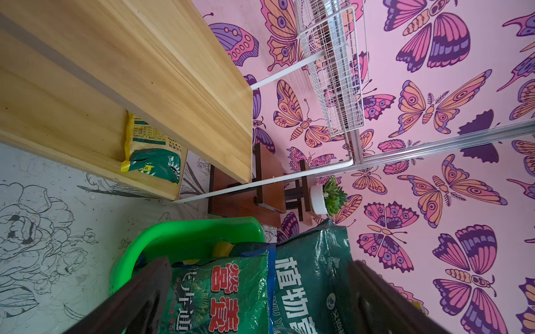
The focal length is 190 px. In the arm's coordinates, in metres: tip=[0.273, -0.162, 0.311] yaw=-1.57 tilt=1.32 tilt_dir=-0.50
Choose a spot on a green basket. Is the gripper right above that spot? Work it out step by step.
Green basket: pixel (155, 240)
Going straight down, the gripper lands at: (141, 275)
Offset right in the picture: about 0.089 m
Offset up in the picture: about 0.048 m
Picture right, in the arm's axes = (cos(yaw), sin(yaw)) = (cos(-1.57), sin(-1.57)) = (0.001, -1.000)
Picture up, in the arm's axes = (-sin(yaw), cos(yaw)) = (1.000, 0.001)
Move = offset right * picture right + offset up * picture up = 0.089 * (0.001, -1.000) + 0.048 * (1.000, 0.001) = (0.048, -0.089) m
Target = tip + move = (0.273, -0.162) + (0.048, -0.089) = (0.321, -0.251) m
Distance to move = sqrt(0.048^2 + (-0.089)^2) = 0.101 m
Lined up (within 0.02 m)? 0.101 >= 0.02, so no
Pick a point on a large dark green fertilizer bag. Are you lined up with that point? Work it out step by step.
Large dark green fertilizer bag: pixel (313, 298)
Going straight down, the gripper lands at: (141, 275)
Offset right in the picture: about 0.197 m
Offset up in the picture: about -0.019 m
Picture right, in the arm's axes = (cos(yaw), sin(yaw)) = (cos(-1.57), sin(-1.57)) = (0.001, -1.000)
Picture up, in the arm's axes = (-sin(yaw), cos(yaw)) = (1.000, 0.001)
Move = offset right * picture right + offset up * picture up = 0.197 * (0.001, -1.000) + (-0.019) * (1.000, 0.001) = (-0.019, -0.197) m
Target = tip + move = (0.273, -0.162) + (-0.019, -0.197) = (0.254, -0.359) m
Distance to move = sqrt((-0.019)^2 + (-0.197)^2) = 0.198 m
Lined up (within 0.02 m)? 0.198 >= 0.02, so no
